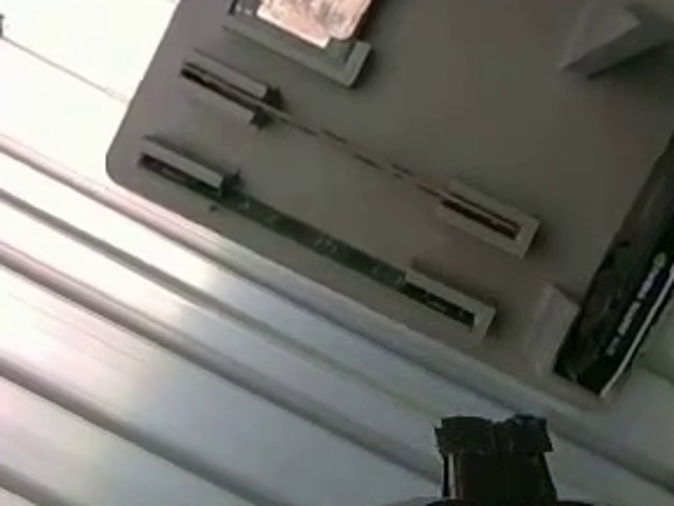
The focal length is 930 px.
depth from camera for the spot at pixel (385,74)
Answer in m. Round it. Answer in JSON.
{"answer_m": 0.35}

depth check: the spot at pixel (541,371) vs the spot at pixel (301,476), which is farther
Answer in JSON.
{"answer": "spot at pixel (301,476)"}

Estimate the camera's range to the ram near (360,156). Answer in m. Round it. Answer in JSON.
{"answer_m": 0.33}

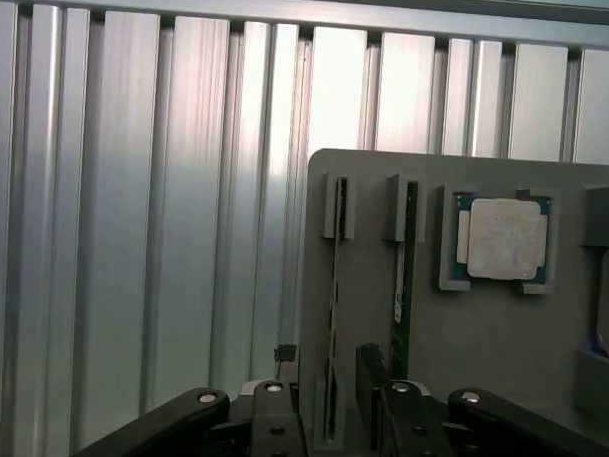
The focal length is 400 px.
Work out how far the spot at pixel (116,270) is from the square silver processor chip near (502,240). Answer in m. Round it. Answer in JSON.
{"answer_m": 0.22}

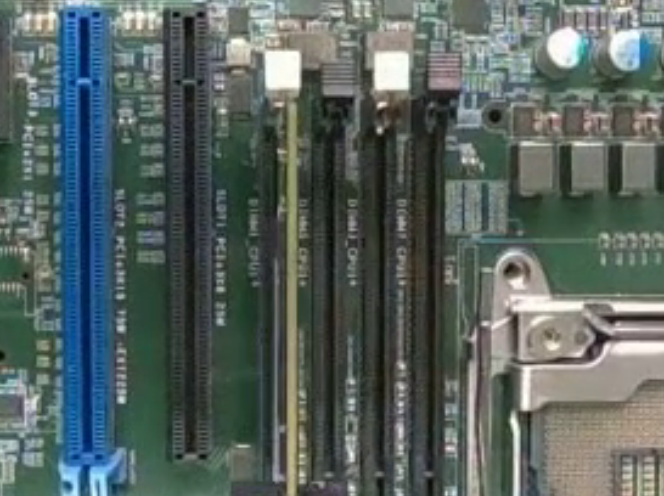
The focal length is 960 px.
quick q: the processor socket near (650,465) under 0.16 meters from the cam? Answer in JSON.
{"answer": false}

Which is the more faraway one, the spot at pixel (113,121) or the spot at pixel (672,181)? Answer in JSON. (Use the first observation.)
{"answer": "spot at pixel (113,121)"}

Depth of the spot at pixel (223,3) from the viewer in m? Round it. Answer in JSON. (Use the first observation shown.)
{"answer_m": 0.35}

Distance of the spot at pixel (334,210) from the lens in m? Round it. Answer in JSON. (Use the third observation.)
{"answer_m": 0.20}

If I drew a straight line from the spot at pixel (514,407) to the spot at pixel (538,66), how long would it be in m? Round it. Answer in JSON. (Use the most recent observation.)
{"answer_m": 0.07}

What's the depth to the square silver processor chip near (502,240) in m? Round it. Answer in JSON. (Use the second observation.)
{"answer_m": 0.21}

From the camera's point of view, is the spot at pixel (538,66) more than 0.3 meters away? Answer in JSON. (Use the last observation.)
{"answer": false}

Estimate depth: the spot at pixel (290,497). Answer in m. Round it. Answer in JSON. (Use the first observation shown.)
{"answer_m": 0.38}

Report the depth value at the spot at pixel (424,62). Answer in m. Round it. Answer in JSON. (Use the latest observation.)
{"answer_m": 0.20}

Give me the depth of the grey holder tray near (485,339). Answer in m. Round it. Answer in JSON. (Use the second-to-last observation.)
{"answer_m": 0.22}

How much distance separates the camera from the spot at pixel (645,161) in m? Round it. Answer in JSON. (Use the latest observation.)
{"answer_m": 0.20}

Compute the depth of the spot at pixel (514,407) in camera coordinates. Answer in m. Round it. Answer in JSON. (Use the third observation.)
{"answer_m": 0.20}

